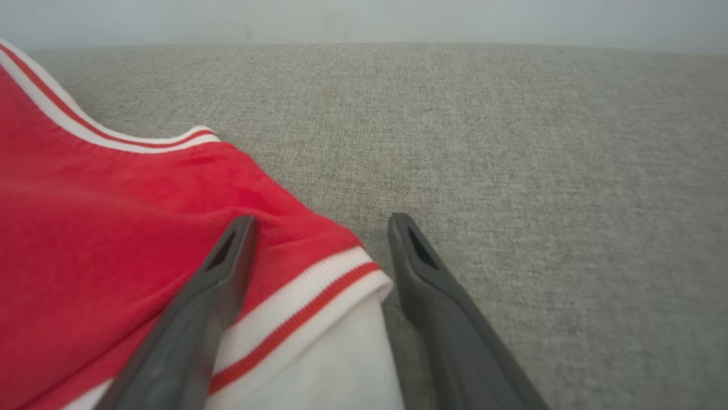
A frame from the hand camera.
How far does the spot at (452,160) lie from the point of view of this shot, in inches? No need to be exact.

It's 5 in away.

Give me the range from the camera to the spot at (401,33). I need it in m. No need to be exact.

Roughly 0.29 m from the viewpoint.

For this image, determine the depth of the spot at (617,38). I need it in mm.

Maybe 289 mm.

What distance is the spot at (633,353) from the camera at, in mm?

I'd estimate 89 mm.

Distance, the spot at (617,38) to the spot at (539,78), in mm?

185 mm

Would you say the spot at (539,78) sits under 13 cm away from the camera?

No.

